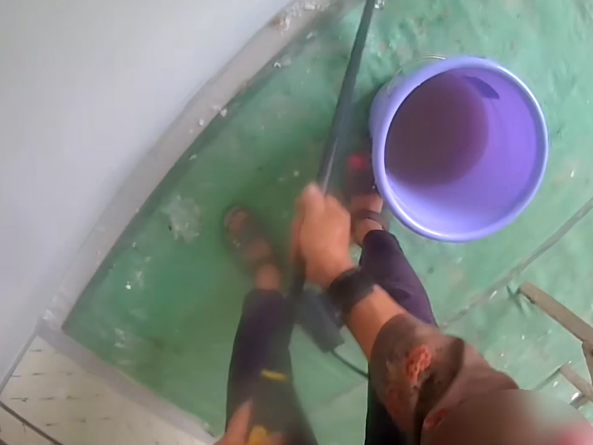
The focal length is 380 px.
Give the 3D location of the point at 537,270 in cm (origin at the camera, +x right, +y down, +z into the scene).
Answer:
(79.8, 13.9, 106.3)

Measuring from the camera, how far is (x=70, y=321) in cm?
113.0

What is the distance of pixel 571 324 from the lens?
2.721 ft

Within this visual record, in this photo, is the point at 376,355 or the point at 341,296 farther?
the point at 341,296

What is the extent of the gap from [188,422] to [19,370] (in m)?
0.704

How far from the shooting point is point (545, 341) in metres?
1.206

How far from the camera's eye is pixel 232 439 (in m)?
0.362

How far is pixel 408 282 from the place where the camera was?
633 millimetres

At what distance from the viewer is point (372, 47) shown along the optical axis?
78.3 cm

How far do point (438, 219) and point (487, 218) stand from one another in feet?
0.412

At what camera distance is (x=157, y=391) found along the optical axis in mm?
1296

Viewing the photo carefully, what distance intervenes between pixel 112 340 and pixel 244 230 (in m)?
0.690

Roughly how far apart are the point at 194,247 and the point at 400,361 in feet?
2.564

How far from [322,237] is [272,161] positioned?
49.9cm

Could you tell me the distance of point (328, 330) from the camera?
0.388 m

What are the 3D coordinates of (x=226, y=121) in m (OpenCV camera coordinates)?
(-0.161, -0.235, 0.849)

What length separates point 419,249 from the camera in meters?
0.995

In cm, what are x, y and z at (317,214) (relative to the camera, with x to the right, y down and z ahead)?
(2.4, -1.0, 43.9)

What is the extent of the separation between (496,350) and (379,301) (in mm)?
1146
